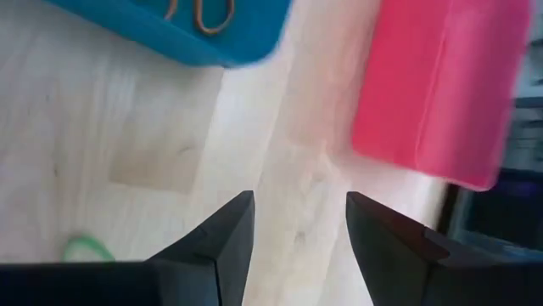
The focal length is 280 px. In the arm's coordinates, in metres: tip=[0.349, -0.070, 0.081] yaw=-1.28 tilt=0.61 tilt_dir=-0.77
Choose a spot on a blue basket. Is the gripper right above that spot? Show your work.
Blue basket: at (240, 46)
Going straight down, the gripper lands at: (219, 173)
Offset right in the picture ≈ -0.001 m
Offset up in the picture ≈ 0.073 m
Picture right, in the arm's axes = (cos(yaw), sin(yaw)) = (cos(-1.28), sin(-1.28)) = (0.287, -0.958)
Picture up, in the arm's axes = (-sin(yaw), cos(yaw)) = (0.958, 0.287)
Move = offset right × picture right + offset up × picture up = -0.001 × (0.287, -0.958) + 0.073 × (0.958, 0.287) = (0.070, 0.022) m
New position = tip + move = (0.349, -0.070) + (0.070, 0.022) = (0.419, -0.048) m
Length of the move = √(0.070² + 0.022²) = 0.073 m
Lined up (within 0.02 m)? 0.073 ≥ 0.02, so no
